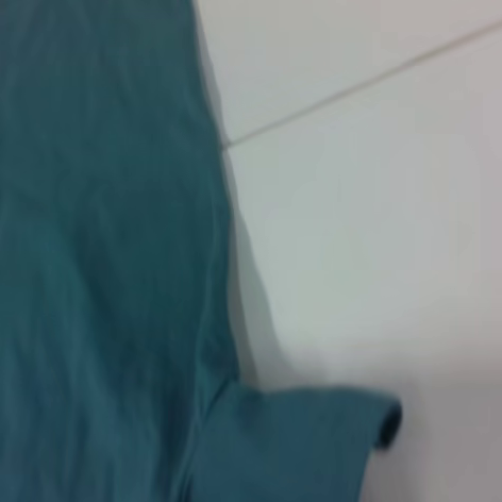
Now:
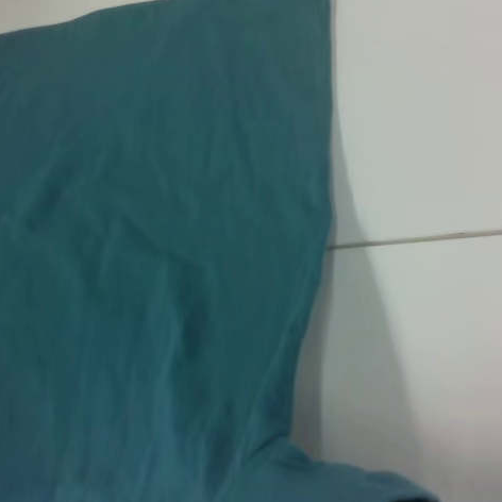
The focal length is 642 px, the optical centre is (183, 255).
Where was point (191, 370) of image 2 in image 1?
[92, 315]
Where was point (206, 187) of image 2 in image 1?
[86, 135]
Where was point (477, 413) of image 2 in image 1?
[380, 266]
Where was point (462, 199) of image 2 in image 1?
[332, 62]
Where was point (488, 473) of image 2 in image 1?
[403, 324]
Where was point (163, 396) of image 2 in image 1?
[67, 349]
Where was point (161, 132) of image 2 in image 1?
[37, 98]
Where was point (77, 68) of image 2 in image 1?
out of view
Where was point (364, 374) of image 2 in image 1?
[262, 265]
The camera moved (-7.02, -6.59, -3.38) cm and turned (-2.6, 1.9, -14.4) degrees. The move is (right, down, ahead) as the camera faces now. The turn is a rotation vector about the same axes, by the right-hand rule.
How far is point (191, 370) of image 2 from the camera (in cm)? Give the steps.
In image 1: (92, 315)
Lens distortion: small
Corrected for the turn = (92, 315) rotated by (2.6, -1.9, 14.4) degrees = (62, 259)
Parallax in x = 62 − 191 = -129 px
Pixels from centre = 62 − 183 = -121 px
Depth = (focal length × move right − pixels from centre × move ahead) / parallax = (642 × (-7.02) − (-121) × (-3.38)) / (-129) = (-4506.84 − 408.98) / (-129) = -4915.82 / (-129) = 38.1 cm
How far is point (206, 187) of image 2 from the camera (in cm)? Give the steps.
In image 1: (86, 135)
Lens distortion: small
Corrected for the turn = (86, 135) rotated by (2.6, -1.9, 14.4) degrees = (100, 81)
Parallax in x = 100 − 206 = -106 px
Pixels from centre = 100 − 183 = -83 px
Depth = (focal length × move right − pixels from centre × move ahead) / parallax = (642 × (-7.02) − (-83) × (-3.38)) / (-106) = (-4506.84 − 280.54) / (-106) = -4787.38 / (-106) = 45.2 cm
